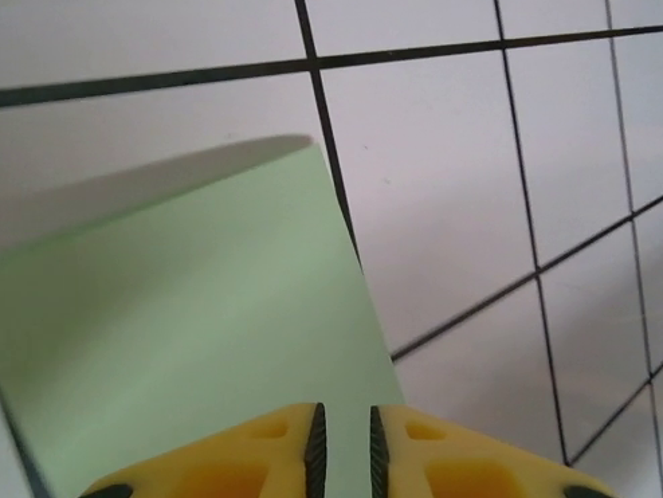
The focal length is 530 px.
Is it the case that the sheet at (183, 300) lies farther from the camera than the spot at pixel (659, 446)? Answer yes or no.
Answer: No
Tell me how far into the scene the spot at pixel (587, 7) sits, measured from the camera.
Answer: About 25.8 cm.
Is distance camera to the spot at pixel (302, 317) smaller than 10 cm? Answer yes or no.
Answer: No
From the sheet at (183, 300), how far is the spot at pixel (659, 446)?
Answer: I'd say 32.3 cm.
